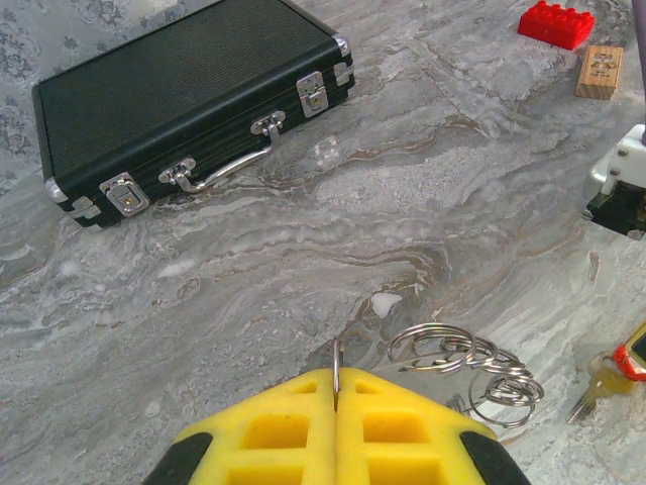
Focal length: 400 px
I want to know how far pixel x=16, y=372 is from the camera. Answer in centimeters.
31.1 centimeters
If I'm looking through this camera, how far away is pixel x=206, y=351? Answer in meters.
0.292 meters
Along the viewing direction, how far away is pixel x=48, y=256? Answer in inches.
14.8 inches
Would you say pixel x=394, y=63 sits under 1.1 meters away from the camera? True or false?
true
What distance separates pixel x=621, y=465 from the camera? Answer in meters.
0.212 meters
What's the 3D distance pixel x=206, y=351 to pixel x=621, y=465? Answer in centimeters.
26.4 centimeters
